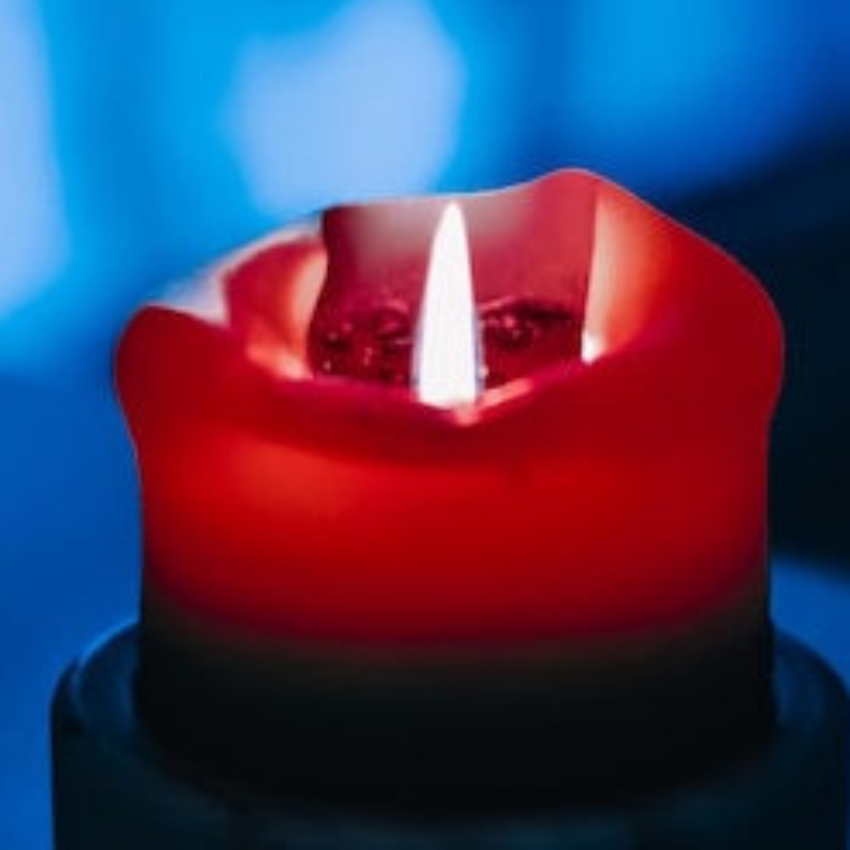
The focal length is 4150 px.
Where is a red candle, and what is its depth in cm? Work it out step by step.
Location: (476, 476)
Edge pixels: (146, 490), (772, 400)
Span in pixels = sqrt((772 - 146)^2 + (490 - 400)^2) = 632 px
Real span: about 7.3 cm
Distance from the camera = focal length * real span / span in pixels = 4150 * 7.3 / 632 = 47.9 cm
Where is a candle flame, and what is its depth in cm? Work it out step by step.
Location: (449, 321)
Edge pixels: (445, 404), (452, 204)
Span in pixels = sqrt((452 - 445)^2 + (404 - 204)^2) = 200 px
Real span: about 2.4 cm
Distance from the camera = focal length * real span / span in pixels = 4150 * 2.4 / 200 = 49.8 cm
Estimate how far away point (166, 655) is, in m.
0.492
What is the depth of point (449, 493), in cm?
46.9
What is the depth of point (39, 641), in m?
0.652
